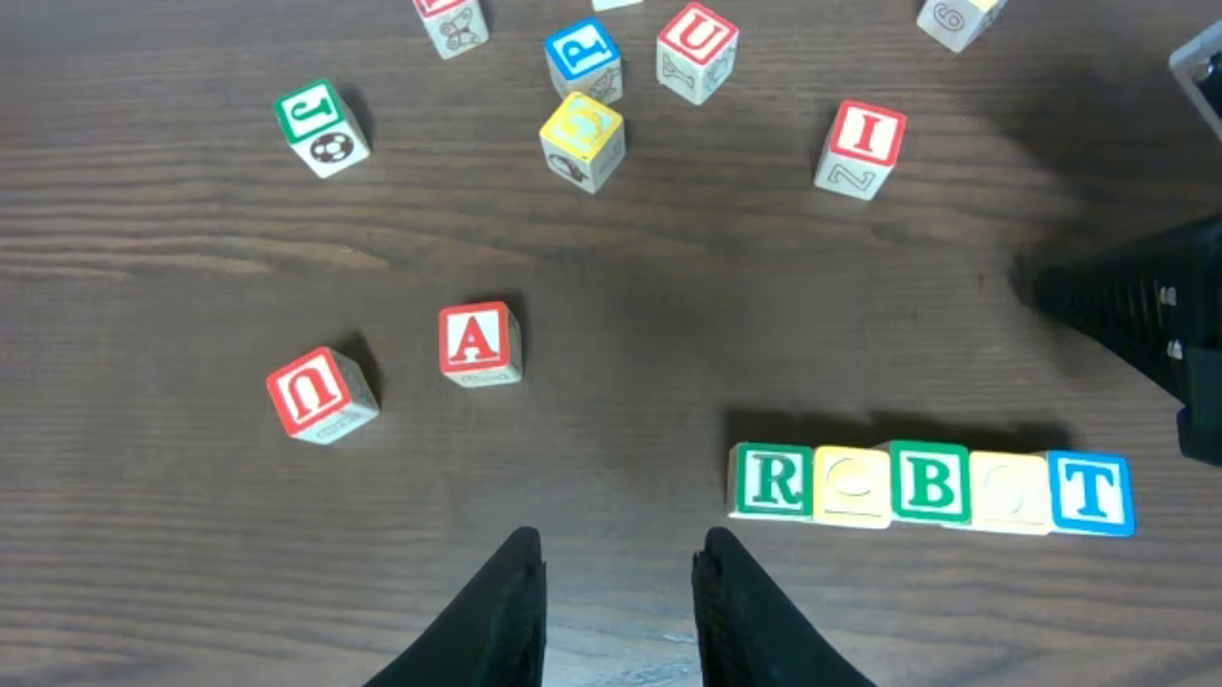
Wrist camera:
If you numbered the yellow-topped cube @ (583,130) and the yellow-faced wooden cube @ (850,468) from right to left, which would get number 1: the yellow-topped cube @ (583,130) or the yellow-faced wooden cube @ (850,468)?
The yellow-faced wooden cube.
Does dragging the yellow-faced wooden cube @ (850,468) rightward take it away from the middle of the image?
Yes.
